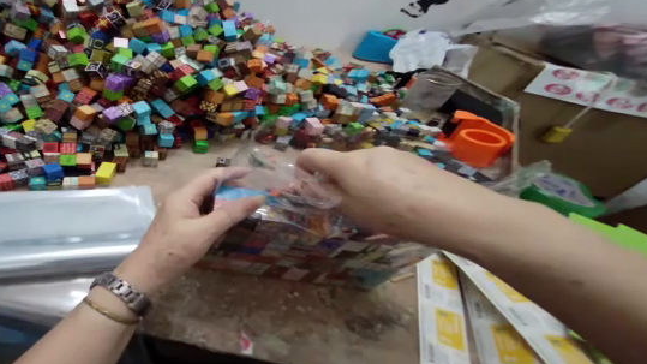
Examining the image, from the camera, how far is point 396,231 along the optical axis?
10.01 inches

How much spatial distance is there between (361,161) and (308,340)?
251 mm

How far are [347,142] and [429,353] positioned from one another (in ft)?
1.354

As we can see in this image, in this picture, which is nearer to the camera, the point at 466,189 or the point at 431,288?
the point at 466,189

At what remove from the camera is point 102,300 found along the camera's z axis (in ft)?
0.801

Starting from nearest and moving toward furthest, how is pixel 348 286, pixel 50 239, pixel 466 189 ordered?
pixel 466 189
pixel 50 239
pixel 348 286

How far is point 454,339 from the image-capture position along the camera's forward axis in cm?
46.8

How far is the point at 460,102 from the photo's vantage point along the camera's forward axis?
1095 mm

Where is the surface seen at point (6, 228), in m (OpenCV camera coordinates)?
(-0.333, 0.072, 0.327)

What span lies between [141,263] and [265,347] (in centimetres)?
17.5

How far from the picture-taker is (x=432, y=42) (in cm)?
123.9

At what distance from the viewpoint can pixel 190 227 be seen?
0.278 meters

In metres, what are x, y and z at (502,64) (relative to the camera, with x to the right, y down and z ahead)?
(0.417, -0.394, 1.161)

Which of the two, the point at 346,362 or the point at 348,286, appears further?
the point at 348,286

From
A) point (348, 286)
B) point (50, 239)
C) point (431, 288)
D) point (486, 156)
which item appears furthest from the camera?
point (486, 156)

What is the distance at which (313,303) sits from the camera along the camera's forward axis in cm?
43.3

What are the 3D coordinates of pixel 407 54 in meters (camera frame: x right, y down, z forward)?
(0.227, -0.498, 1.251)

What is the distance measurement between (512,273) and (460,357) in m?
0.272

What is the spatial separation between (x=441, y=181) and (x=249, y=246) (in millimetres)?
189

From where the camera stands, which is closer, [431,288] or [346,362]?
[346,362]

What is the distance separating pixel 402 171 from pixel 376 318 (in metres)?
0.269

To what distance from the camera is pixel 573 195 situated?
773mm

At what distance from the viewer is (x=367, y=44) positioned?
1.294 meters
